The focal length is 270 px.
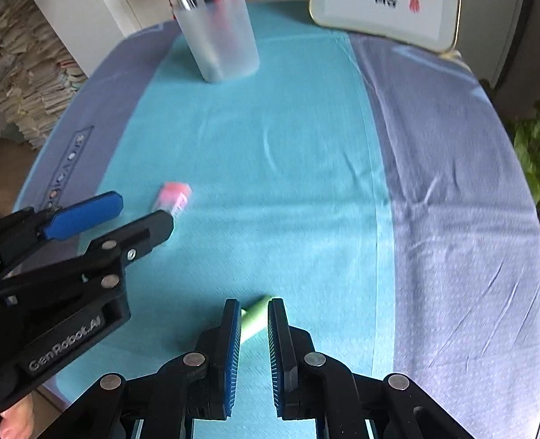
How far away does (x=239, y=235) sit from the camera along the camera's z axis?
0.181m

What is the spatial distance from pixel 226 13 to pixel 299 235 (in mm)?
207

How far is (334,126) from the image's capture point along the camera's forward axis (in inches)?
8.41

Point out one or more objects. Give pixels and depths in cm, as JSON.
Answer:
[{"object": "small green highlighter", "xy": [255, 315], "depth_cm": 15.0}]

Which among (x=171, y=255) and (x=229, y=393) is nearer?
(x=229, y=393)

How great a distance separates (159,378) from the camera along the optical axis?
65 mm

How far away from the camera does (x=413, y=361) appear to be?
0.128m

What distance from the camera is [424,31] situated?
23.8 centimetres

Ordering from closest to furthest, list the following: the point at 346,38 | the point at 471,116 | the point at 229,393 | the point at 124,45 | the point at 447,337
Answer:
the point at 229,393
the point at 447,337
the point at 471,116
the point at 346,38
the point at 124,45

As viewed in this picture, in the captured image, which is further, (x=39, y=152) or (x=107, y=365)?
(x=39, y=152)

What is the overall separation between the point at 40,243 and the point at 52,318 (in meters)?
0.092

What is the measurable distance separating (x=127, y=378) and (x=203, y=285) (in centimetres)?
9.0

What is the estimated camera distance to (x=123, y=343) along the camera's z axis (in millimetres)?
159

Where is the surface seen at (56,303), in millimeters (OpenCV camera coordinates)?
(-75, 29, 71)

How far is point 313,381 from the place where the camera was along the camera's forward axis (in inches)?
2.82

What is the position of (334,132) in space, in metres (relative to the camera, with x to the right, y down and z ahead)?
(0.052, -0.071, 0.210)

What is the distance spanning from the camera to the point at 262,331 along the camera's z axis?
15.2 centimetres

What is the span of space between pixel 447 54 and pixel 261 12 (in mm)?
285
